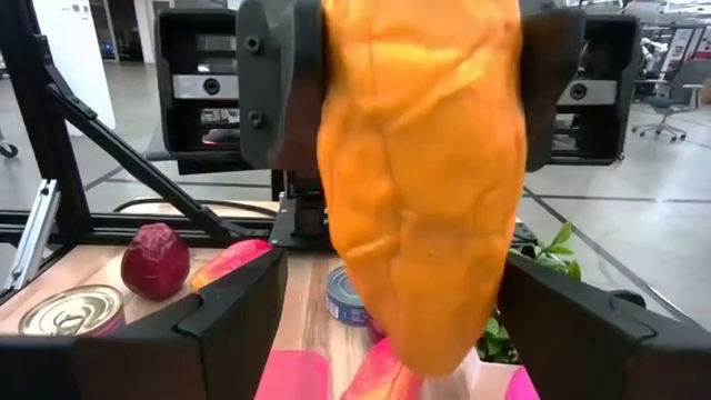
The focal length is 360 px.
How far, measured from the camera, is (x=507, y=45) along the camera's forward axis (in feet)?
0.226

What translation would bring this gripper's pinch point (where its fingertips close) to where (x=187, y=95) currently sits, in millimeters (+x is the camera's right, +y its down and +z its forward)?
(-77, -60, 32)

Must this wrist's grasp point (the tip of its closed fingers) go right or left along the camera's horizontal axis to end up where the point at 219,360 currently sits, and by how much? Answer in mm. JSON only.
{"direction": "left", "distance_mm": 36}

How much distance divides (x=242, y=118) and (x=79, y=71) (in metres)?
4.309

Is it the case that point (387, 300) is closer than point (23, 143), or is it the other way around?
point (387, 300)

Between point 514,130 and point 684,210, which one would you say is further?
point 684,210

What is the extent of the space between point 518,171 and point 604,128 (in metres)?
0.102

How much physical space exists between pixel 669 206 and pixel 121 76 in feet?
21.802

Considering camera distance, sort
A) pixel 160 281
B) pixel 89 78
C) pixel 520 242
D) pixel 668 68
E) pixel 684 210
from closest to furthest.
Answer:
1. pixel 160 281
2. pixel 520 242
3. pixel 684 210
4. pixel 89 78
5. pixel 668 68

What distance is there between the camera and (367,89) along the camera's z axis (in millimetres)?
68

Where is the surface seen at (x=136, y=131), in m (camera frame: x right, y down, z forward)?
(-2.066, -0.650, 3.367)

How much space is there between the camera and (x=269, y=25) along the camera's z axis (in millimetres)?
122

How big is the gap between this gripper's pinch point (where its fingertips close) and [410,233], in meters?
0.035

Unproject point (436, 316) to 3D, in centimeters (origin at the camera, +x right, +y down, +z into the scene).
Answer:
(1.9, 2.7, 8.4)

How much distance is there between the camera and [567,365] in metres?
0.073

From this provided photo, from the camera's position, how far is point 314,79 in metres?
0.072

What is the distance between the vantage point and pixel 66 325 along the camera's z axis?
0.346 m

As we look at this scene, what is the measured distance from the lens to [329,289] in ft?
1.481

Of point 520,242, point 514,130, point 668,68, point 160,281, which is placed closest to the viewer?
point 514,130

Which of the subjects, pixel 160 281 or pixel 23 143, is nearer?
pixel 160 281

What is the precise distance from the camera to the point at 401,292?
0.082 meters

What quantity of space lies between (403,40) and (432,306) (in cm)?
5.7

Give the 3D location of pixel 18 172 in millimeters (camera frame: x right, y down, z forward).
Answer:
(-2550, -211, 2700)

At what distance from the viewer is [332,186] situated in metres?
0.082

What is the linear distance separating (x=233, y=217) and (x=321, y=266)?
0.195 metres

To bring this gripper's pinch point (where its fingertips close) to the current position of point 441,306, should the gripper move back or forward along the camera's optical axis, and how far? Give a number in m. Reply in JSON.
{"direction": "back", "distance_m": 0.027}

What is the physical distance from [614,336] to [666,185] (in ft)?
14.894
